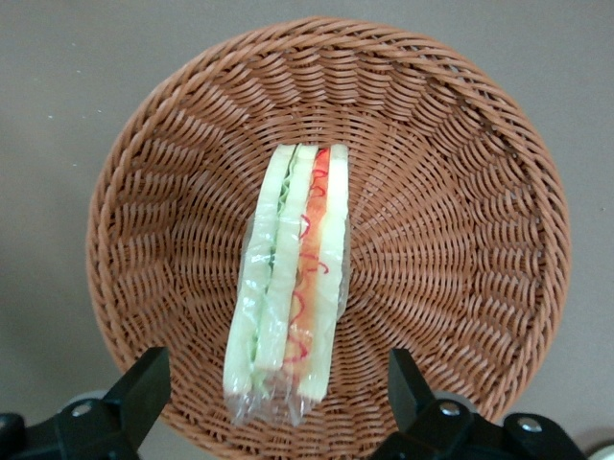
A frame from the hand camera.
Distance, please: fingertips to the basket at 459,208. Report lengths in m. 0.163m
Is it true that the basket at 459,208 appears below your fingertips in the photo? no
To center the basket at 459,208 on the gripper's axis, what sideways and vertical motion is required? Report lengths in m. right by 0.115m, up by 0.055m
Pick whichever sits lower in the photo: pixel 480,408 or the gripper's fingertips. pixel 480,408
